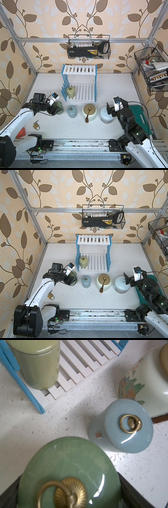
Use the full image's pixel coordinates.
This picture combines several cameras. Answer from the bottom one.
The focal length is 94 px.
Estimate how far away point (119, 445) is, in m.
0.13
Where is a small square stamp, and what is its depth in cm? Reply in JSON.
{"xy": [98, 435], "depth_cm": 16.0}
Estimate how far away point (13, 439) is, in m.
0.19
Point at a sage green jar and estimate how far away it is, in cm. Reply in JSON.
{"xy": [68, 463], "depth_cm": 6.6}
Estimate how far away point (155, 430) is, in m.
0.24
